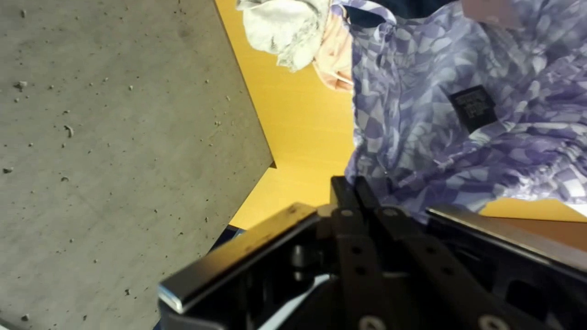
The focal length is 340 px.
Operator: How far does the surface at column 347, row 104 lie from the point of view of this shot, in centimetres? Format: JSON
Robot: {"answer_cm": 72.2}
Operator: How far from the camera would you say the surface at column 92, row 178 is, in centimetres? Format: JSON
Robot: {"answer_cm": 55.4}
Operator: Depth of the surface at column 323, row 172 from the viewer, in centimetres? Format: JSON
Robot: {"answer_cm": 92.6}
Operator: Estimate the distance from the camera to the surface at column 207, row 110. Give it in centimetres. Format: JSON
Robot: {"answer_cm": 73.7}
Operator: What's the distance between the surface at column 92, row 178 and the surface at column 59, row 210, in centimetres? Format: JSON
Robot: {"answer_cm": 6.6}
